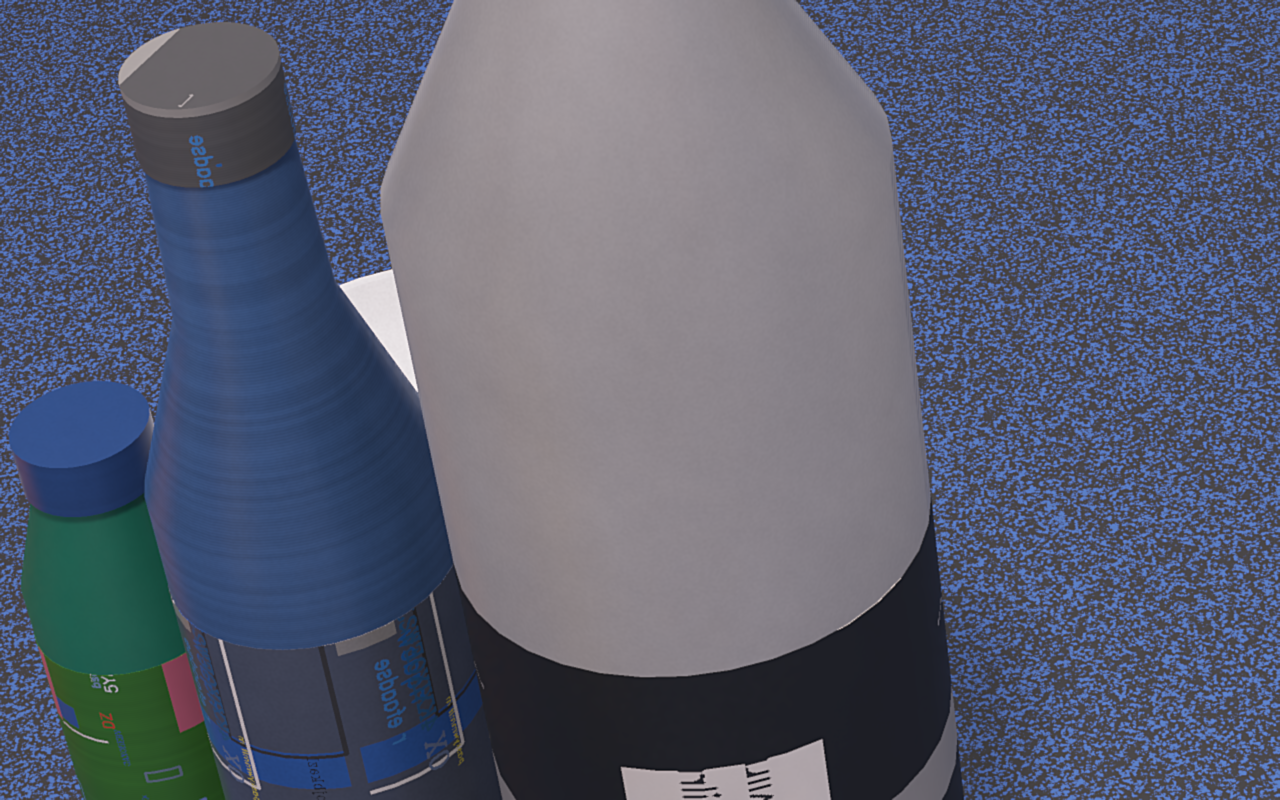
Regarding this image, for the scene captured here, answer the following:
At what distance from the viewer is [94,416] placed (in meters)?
0.78

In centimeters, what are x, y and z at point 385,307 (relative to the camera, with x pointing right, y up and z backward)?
(-6.5, 2.4, -94.5)

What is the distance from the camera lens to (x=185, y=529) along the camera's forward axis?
0.72 meters

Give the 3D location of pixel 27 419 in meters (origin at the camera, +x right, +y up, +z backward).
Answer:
(-0.129, -0.004, -0.781)

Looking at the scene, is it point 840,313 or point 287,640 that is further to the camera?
point 287,640

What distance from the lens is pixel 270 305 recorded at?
696 millimetres

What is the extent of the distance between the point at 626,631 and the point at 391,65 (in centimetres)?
51.1

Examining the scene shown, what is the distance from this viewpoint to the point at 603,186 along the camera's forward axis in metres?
0.59

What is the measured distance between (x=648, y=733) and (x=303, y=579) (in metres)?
0.10

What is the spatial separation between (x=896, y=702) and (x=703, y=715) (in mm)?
40

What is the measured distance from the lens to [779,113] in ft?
1.98

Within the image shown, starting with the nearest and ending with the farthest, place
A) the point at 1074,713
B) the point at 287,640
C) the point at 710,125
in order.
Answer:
1. the point at 710,125
2. the point at 287,640
3. the point at 1074,713

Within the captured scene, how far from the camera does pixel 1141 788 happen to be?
0.83m

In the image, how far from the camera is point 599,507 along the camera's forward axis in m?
0.62

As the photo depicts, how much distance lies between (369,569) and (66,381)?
12.34 inches

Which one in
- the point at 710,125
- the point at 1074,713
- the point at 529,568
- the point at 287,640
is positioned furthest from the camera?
the point at 1074,713

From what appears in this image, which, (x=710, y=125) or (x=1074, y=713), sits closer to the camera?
(x=710, y=125)

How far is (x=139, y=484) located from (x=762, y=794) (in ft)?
0.58

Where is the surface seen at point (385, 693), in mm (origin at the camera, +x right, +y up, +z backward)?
(-51, -58, -737)

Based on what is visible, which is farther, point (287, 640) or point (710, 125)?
point (287, 640)

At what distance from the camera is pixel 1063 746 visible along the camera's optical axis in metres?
0.84

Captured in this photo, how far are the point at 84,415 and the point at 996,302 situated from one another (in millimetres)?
297

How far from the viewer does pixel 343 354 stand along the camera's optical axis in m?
0.71
